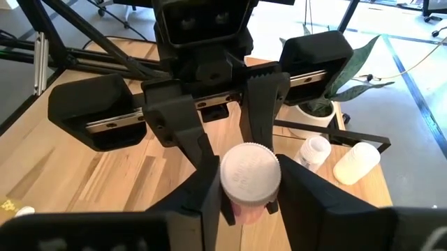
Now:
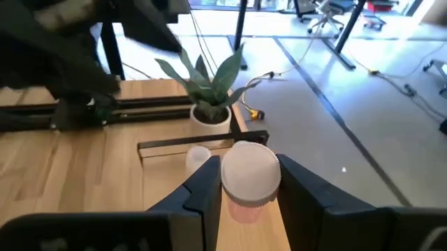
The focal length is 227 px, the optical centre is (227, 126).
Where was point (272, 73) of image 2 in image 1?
[370, 76]
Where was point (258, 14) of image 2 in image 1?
[373, 6]
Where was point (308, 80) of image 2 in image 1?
[414, 92]
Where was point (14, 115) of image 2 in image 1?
[144, 67]
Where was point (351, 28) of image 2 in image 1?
out of view
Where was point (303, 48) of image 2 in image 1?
[420, 54]
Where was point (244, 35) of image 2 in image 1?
[347, 29]
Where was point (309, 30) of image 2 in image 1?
[435, 33]
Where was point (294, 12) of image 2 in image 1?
[419, 8]
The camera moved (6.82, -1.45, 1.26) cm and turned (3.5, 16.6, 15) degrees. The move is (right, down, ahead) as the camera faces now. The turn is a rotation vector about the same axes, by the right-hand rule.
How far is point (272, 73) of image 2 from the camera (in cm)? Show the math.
Match in image 1: (370, 76)
Lens distortion: small
With the camera's turn undone = (370, 76) rotated by (-3.5, -16.6, -15) degrees = (277, 72)
Shift in x = 277 − 272 = 5 px, too small to triangulate
Estimated depth ≈ 250.0 cm
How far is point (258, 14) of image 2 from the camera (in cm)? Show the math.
Match in image 1: (373, 6)
Lens distortion: small
With the camera's turn undone = (373, 6) rotated by (-3.5, -16.6, -15) degrees = (263, 14)
Shift in x = 263 − 258 = 5 px, too small to triangulate
Estimated depth ≈ 374.3 cm
